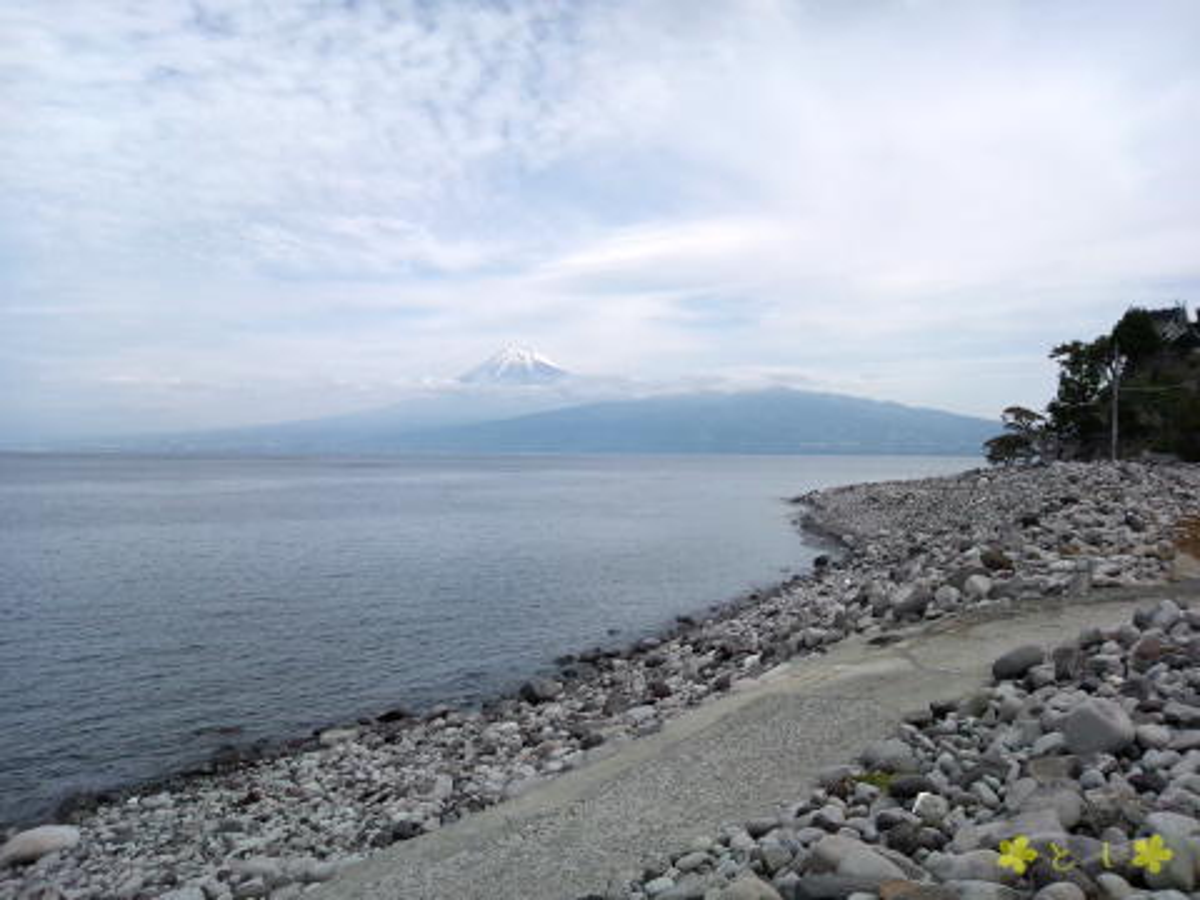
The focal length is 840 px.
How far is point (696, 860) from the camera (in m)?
6.203
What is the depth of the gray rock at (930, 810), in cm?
587.5
